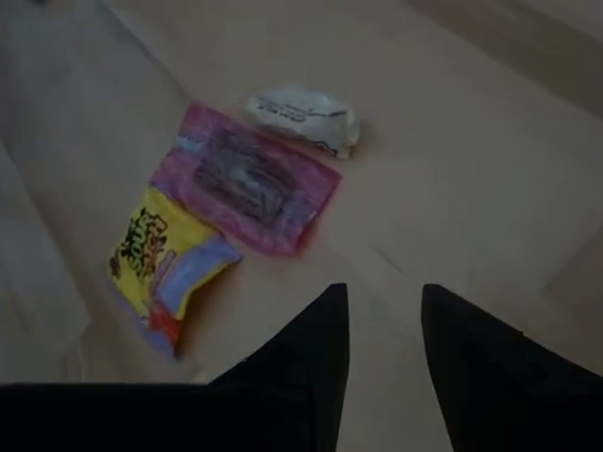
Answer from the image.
The side of the gripper that the pink packet is on is the left.
To bring the tool in line with the yellow wrapper seen at x=172, y=252, nudge it left.
Seen from the wrist camera, the pink packet sits off the gripper axis vertically, at 0.003 m up.
